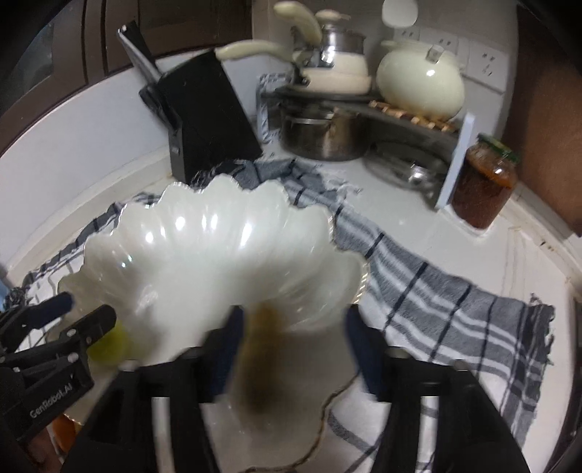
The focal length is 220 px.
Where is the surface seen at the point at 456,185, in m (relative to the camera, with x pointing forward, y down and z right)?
(0.292, -0.109, 0.271)

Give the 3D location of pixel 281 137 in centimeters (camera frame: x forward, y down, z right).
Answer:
(44.0, -24.2, -2.7)

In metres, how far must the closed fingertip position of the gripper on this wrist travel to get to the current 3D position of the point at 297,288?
0.070

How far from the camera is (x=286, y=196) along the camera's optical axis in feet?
0.707

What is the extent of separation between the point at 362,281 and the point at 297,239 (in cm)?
8.3

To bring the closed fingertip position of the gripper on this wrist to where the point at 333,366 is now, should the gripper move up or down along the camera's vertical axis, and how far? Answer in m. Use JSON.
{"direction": "down", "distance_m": 0.036}

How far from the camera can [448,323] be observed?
0.177 meters

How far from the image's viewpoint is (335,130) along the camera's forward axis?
0.360 meters

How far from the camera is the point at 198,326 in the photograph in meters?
0.186

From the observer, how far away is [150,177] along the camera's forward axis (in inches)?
14.49

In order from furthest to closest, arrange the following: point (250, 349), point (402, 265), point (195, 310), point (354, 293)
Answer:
1. point (402, 265)
2. point (195, 310)
3. point (250, 349)
4. point (354, 293)

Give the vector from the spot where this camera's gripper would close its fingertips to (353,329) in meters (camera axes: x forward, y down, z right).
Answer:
(-0.030, 0.001, 0.027)

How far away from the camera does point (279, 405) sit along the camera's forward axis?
13.5 centimetres

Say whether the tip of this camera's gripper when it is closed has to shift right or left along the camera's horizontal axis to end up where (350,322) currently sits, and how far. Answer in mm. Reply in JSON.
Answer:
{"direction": "right", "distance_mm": 26}

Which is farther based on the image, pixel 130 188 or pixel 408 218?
pixel 130 188

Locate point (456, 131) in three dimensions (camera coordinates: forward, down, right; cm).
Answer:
(24.6, -18.5, 25.4)

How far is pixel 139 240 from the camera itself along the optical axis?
21.5 centimetres

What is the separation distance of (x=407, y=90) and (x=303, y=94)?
0.598 feet

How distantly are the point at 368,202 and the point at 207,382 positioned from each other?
1.045 feet

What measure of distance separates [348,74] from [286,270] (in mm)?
352

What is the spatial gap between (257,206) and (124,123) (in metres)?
0.340

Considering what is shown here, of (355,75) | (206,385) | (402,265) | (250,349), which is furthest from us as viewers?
(355,75)

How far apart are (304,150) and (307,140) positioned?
23 mm

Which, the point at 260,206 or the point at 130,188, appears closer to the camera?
the point at 260,206

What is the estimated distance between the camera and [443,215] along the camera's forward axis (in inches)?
12.24

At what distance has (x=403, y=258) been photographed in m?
0.221
